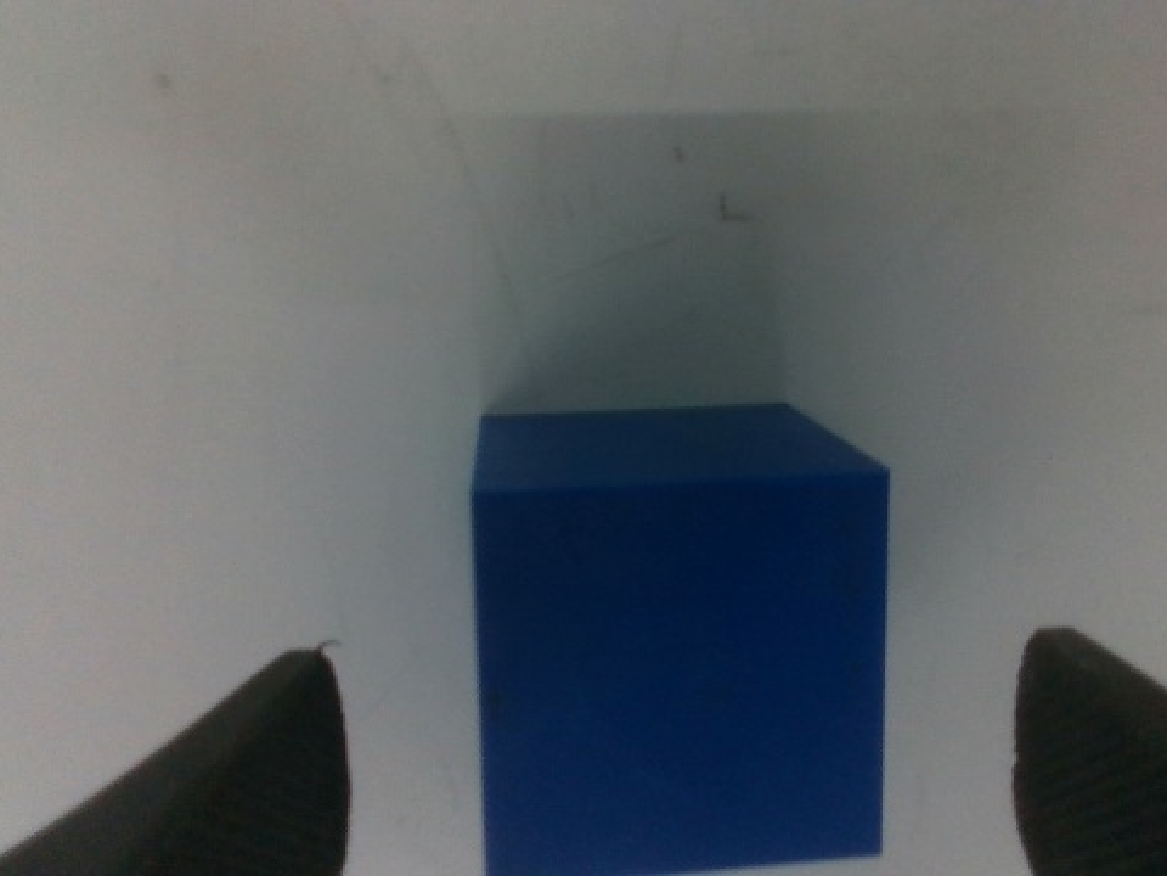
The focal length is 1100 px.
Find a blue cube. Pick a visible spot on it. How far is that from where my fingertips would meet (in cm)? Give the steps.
Where the fingertips would meet: at (679, 725), depth ~ 11.9 cm
Blue cube: at (684, 524), depth ~ 13.1 cm
Forward = object depth - fingertip depth = 13.1 - 11.9 = 1.2 cm
Right of the fingertips ~ 0.1 cm
Down from the fingertips ~ -2.1 cm
Straight-line distance = sqrt(forward**2 + right**2 + down**2) = sqrt(1.2**2 + 0.1**2 + (-2.1)**2) = 2.4 cm
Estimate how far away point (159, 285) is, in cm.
16.0
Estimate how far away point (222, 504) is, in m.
0.17
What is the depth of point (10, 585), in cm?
16.6
